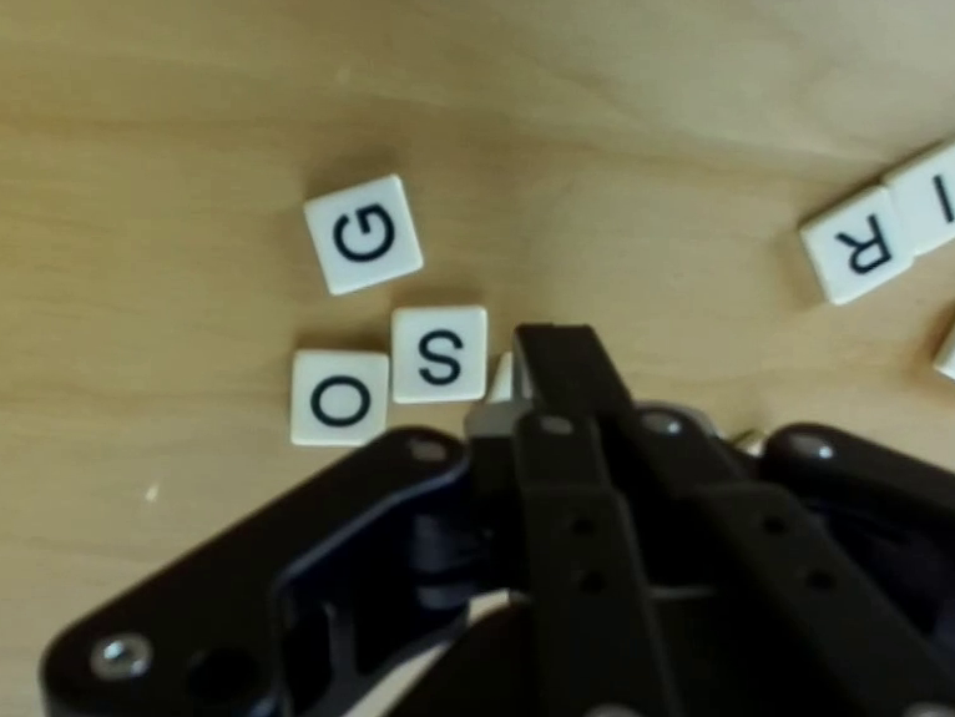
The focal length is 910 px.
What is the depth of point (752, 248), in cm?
18.7
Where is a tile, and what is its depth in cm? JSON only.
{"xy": [359, 217], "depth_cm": 16.9}
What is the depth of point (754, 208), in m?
0.185
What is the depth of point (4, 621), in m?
0.184
